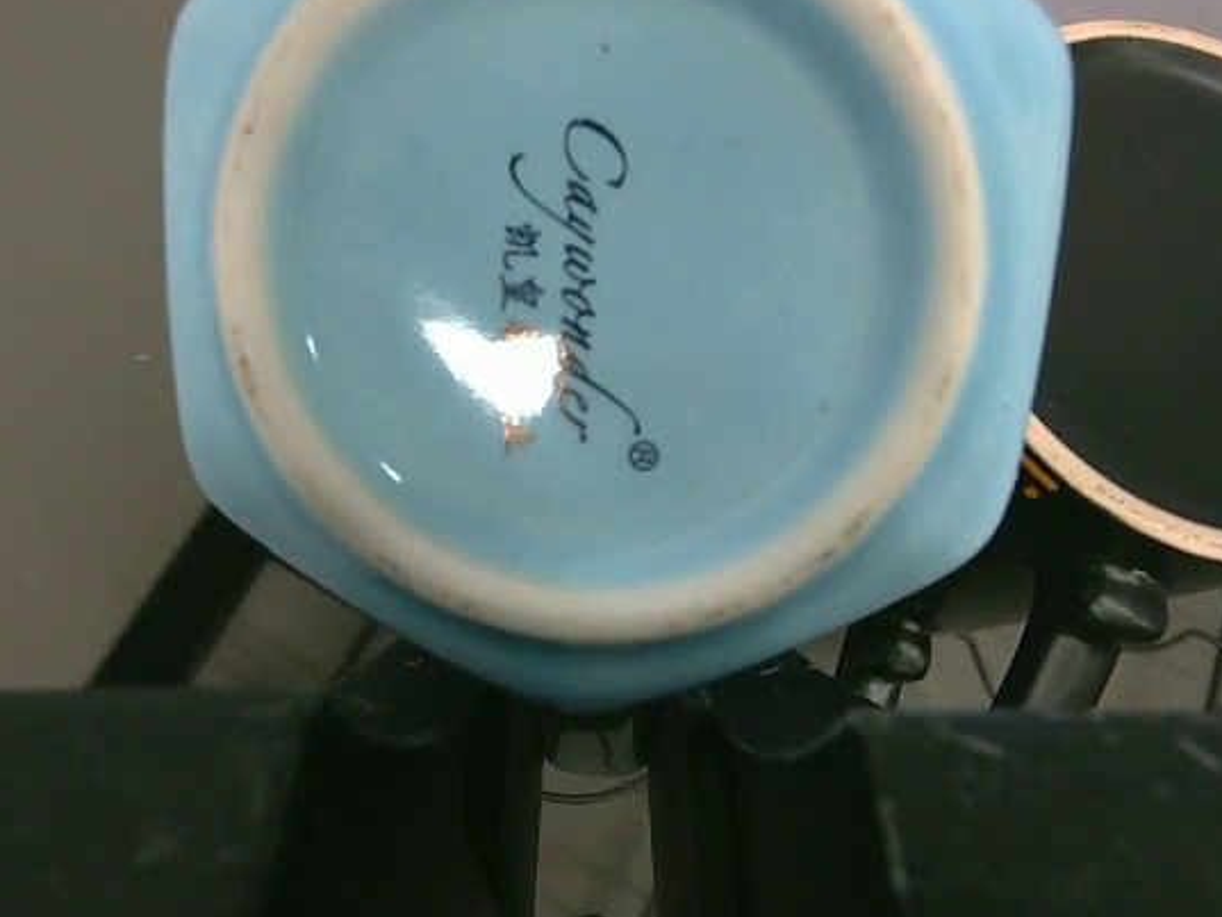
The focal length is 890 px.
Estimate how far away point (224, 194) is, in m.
0.071
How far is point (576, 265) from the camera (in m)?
0.076
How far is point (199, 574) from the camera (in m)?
0.231
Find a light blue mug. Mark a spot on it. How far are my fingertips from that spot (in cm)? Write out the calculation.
Where the fingertips would meet: pixel (595, 541), depth ≈ 14.9 cm
Light blue mug: pixel (615, 215), depth ≈ 7.5 cm
Forward = object depth − fingertip depth = 7.5 − 14.9 = -7.4 cm
Right of the fingertips ≈ 0.1 cm
Down from the fingertips ≈ -3.7 cm
Distance = √(forward² + right² + down²) = √((-7.4)² + 0.1² + (-3.7)²) = 8.3 cm
